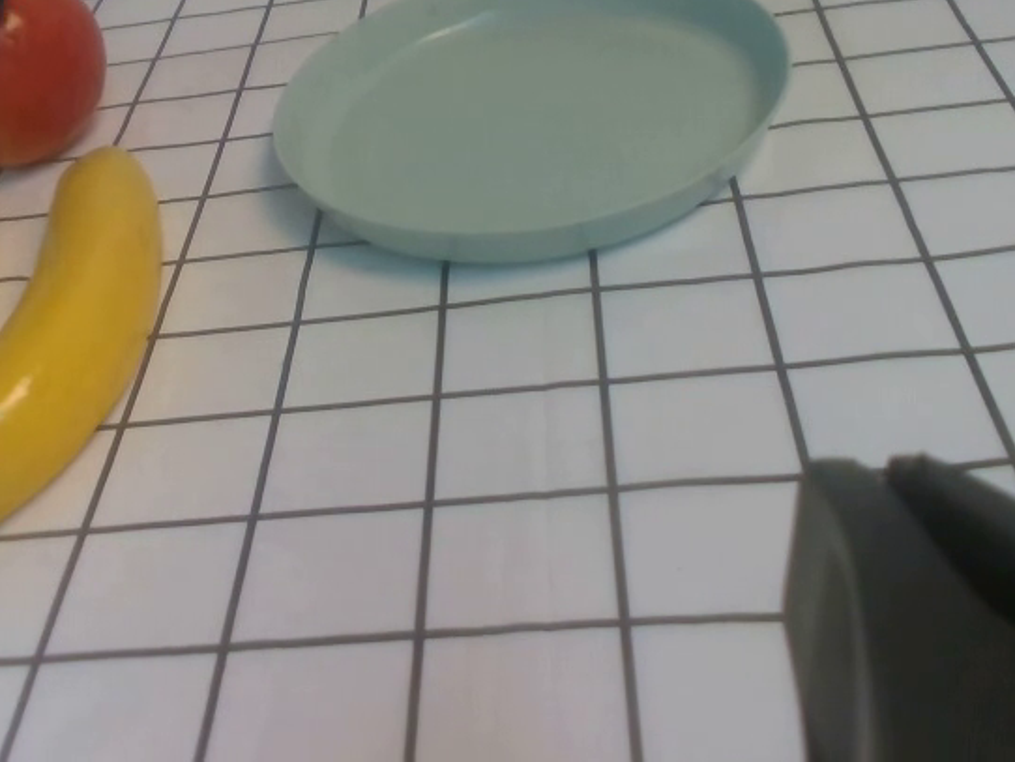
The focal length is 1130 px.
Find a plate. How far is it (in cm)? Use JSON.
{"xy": [542, 111], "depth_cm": 48.6}
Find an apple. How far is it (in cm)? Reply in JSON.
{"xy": [6, 87], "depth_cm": 48.8}
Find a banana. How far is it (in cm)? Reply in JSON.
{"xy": [17, 416], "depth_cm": 34.2}
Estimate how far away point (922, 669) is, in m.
0.076
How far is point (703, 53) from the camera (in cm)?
49.6
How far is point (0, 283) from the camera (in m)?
0.462
